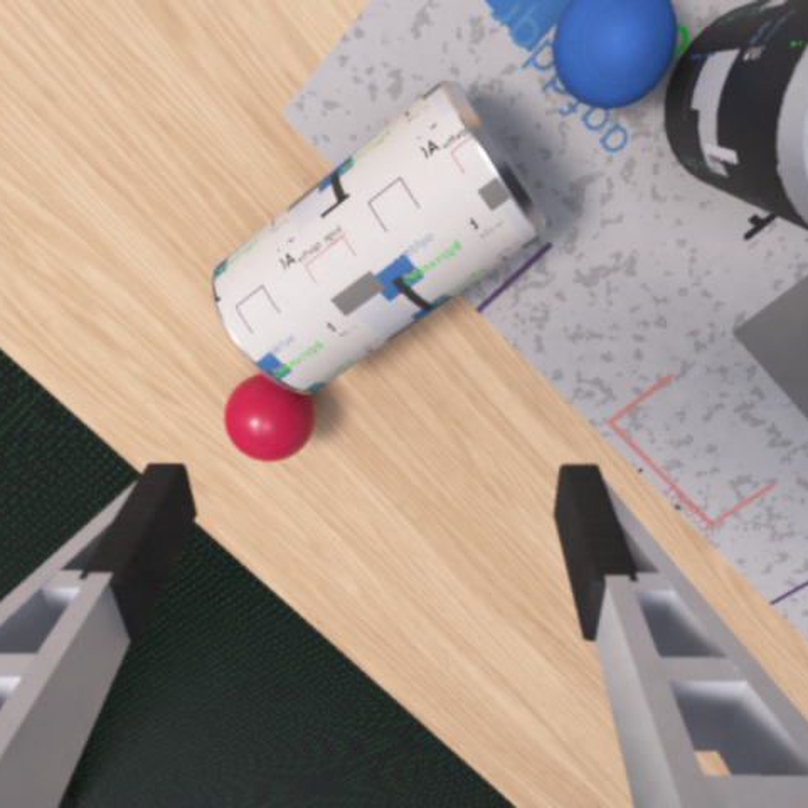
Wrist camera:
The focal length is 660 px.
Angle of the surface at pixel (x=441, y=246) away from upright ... 72°
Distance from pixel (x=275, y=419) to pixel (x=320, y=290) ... 80 mm
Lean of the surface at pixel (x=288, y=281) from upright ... 69°
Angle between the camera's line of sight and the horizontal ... 63°
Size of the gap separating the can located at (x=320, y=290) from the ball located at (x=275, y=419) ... 13 mm
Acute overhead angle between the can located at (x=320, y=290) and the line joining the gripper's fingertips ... 37°
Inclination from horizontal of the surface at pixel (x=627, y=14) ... 21°
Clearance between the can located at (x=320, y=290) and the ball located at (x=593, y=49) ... 30 mm
